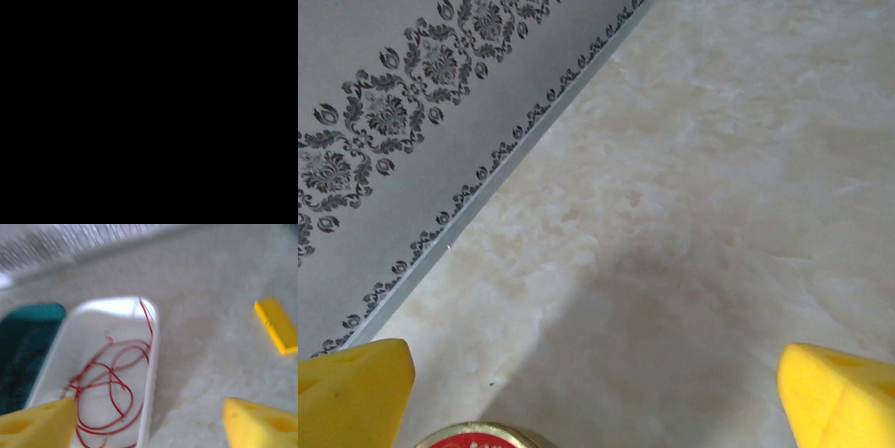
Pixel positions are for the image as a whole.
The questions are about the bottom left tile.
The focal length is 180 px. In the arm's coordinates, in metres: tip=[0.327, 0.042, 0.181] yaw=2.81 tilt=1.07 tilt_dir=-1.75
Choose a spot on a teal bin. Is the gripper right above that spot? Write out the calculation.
Teal bin: at (23, 345)
Going straight down, the gripper lands at: (185, 439)
Gap right in the picture ≈ -0.316 m
Gap up in the picture ≈ 0.181 m
Picture right, in the arm's axes = (cos(yaw), sin(yaw)) = (cos(2.81), sin(2.81)) = (-0.946, 0.326)
Picture up, in the arm's axes = (-sin(yaw), cos(yaw)) = (-0.326, -0.946)
Move = gap right × picture right + gap up × picture up = -0.316 × (-0.946, 0.326) + 0.181 × (-0.326, -0.946) = (0.240, -0.274) m
Target = tip + move = (0.327, 0.042) + (0.240, -0.274) = (0.567, -0.232) m
Distance to move = √(0.240² + (-0.274)²) = 0.364 m
Lined up (within 0.02 m)? 0.364 ≥ 0.02, so no
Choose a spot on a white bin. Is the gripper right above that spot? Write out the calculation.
White bin: at (151, 364)
Going straight down, the gripper lands at: (185, 439)
Gap right in the picture ≈ -0.033 m
Gap up in the picture ≈ 0.093 m
Picture right, in the arm's axes = (cos(yaw), sin(yaw)) = (cos(2.81), sin(2.81)) = (-0.946, 0.326)
Picture up, in the arm's axes = (-sin(yaw), cos(yaw)) = (-0.326, -0.946)
Move = gap right × picture right + gap up × picture up = -0.033 × (-0.946, 0.326) + 0.093 × (-0.326, -0.946) = (0.001, -0.099) m
Target = tip + move = (0.327, 0.042) + (0.001, -0.099) = (0.328, -0.057) m
Distance to move = √(0.001² + (-0.099)²) = 0.099 m
Lined up (within 0.02 m)? 0.099 ≥ 0.02, so no
